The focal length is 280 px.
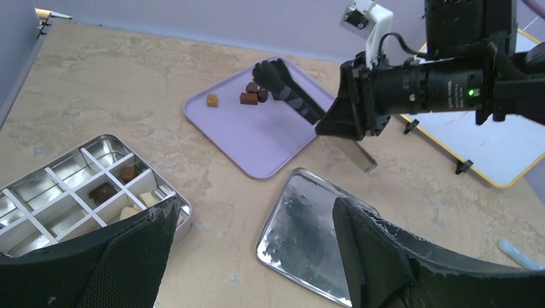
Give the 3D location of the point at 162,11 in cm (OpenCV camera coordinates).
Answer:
(-24.9, -31.8, 60.0)

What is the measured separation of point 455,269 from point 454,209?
2.054ft

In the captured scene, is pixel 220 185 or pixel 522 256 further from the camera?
pixel 522 256

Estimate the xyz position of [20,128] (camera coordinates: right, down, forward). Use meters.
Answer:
(-0.392, -0.043, 0.419)

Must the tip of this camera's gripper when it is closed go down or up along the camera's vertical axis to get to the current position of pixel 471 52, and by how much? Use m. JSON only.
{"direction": "up", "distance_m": 0.120}

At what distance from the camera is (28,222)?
1.056 ft

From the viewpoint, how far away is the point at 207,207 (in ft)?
1.423

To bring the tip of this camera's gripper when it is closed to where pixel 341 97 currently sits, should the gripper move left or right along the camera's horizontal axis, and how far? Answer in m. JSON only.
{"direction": "right", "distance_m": 0.088}

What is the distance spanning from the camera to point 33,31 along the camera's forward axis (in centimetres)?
54.7

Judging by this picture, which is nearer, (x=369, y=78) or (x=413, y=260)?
(x=413, y=260)

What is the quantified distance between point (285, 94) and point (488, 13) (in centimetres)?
24.0

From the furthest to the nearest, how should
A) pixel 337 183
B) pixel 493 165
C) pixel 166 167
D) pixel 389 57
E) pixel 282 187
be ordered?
pixel 389 57, pixel 493 165, pixel 337 183, pixel 282 187, pixel 166 167

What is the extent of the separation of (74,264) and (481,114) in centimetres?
33.7

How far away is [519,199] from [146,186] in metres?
0.815

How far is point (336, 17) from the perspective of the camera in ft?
2.159

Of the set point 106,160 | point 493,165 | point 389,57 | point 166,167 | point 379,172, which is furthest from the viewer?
point 389,57

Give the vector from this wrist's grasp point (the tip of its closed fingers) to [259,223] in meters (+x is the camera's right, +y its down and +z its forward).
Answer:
(-0.020, 0.082, 0.295)

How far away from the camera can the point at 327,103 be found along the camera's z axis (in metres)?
0.643

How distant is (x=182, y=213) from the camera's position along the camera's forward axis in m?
0.390

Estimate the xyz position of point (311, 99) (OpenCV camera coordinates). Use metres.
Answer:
(0.051, -0.083, 0.402)

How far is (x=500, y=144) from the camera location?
608 mm

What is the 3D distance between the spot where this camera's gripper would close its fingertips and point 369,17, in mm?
248

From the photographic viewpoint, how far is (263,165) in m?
0.503

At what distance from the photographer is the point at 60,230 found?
353 millimetres

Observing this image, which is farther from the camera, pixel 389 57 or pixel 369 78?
pixel 389 57

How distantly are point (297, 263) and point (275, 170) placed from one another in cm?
16.4

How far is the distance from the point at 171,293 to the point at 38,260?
0.344 meters
